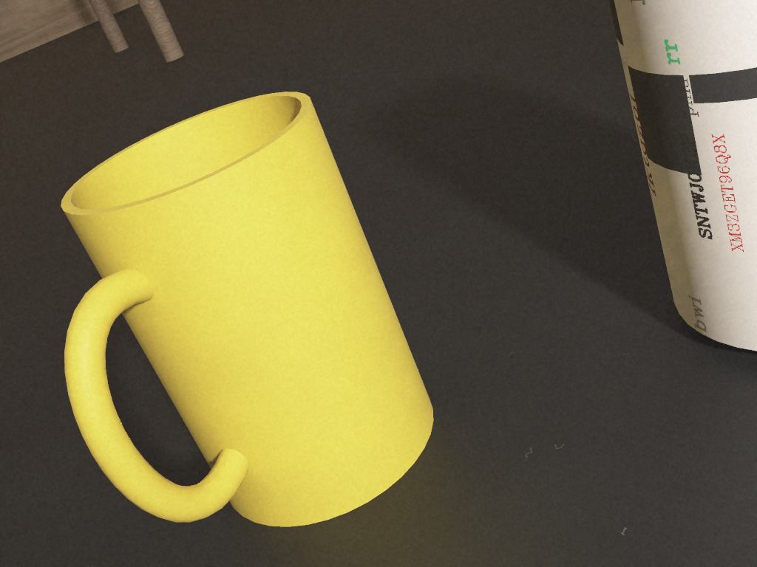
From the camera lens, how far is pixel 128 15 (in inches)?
84.99

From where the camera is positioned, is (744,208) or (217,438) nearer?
(744,208)

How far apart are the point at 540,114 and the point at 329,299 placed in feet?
1.007

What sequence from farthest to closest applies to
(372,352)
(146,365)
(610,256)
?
(146,365)
(610,256)
(372,352)

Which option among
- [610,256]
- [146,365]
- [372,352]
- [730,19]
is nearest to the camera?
[730,19]

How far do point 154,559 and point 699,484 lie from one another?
16.9cm

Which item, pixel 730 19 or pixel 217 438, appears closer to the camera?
pixel 730 19

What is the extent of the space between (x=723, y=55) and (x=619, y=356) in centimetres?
10.9

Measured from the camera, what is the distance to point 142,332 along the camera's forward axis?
0.242 meters

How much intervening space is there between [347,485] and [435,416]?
4.5cm

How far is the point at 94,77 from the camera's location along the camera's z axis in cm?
134.1

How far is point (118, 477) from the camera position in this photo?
21.7 centimetres

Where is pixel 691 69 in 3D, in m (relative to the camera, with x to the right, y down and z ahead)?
(0.080, -0.055, 0.216)

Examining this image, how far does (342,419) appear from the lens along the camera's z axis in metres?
0.250

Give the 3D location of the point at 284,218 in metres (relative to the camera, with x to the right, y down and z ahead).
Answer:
(-0.025, -0.017, 0.225)

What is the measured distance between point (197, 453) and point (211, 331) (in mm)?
104

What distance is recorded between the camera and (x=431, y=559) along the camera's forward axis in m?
0.234

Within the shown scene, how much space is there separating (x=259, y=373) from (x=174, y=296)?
32 millimetres

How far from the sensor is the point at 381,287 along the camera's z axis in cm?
26.5

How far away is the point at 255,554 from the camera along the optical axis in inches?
10.22

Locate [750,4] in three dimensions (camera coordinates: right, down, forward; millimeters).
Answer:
(87, -66, 199)

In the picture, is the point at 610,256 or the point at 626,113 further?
the point at 626,113

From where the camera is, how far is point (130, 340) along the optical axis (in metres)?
0.428
